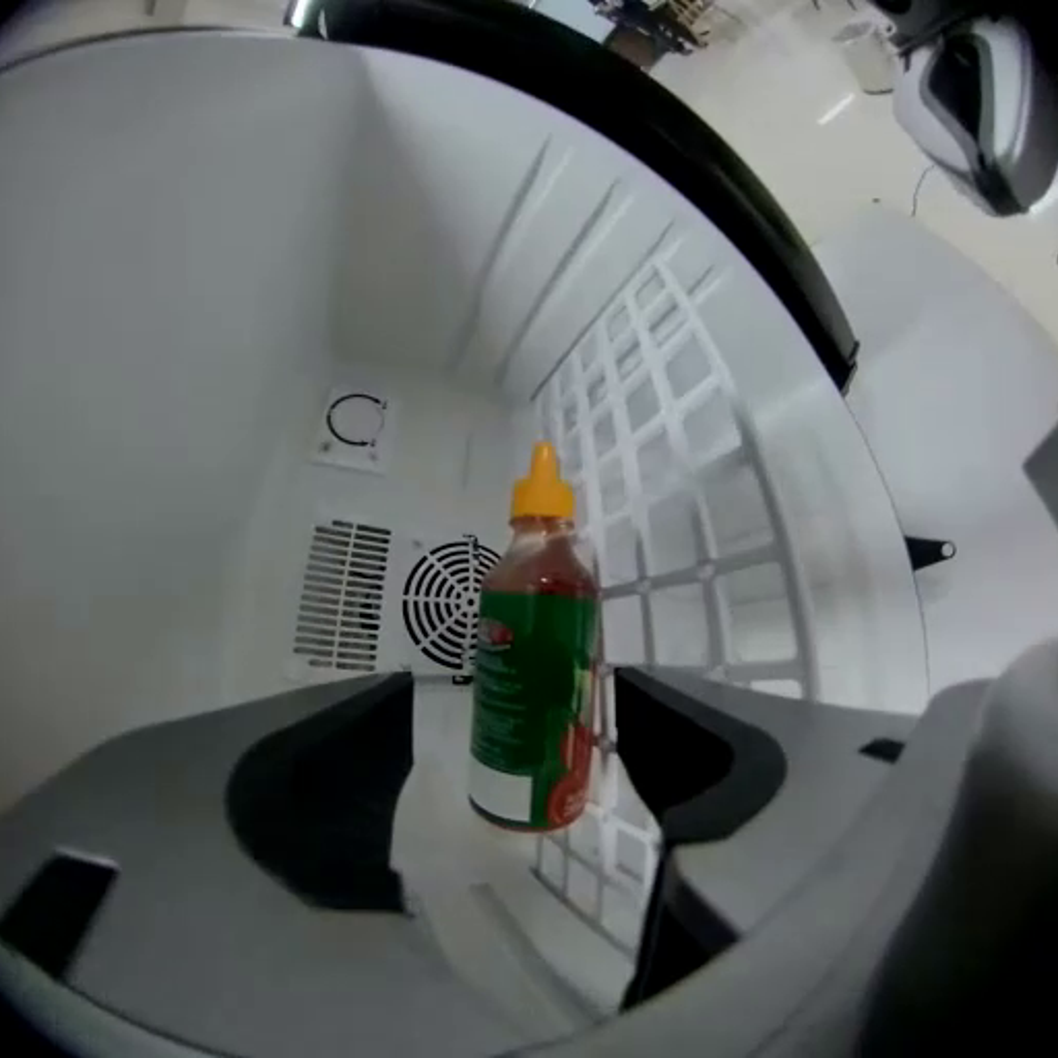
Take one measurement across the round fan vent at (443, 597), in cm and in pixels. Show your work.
Physical span ≈ 7.2 cm
Edge pixels: (427, 658), (459, 540)
Apparent span = √((459 - 427)² + (658 - 540)²) = 122 px
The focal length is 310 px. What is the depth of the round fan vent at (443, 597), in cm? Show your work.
Distance from the camera = focal length · physical span / apparent span = 310 · 7.2 / 122 = 18.3 cm
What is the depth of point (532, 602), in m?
0.106
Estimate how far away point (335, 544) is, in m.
0.162
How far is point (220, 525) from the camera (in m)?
0.119
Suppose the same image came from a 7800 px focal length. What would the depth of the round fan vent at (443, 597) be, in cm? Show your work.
Distance from the camera = focal length · physical span / apparent span = 7800 · 7.2 / 122 = 460.3 cm
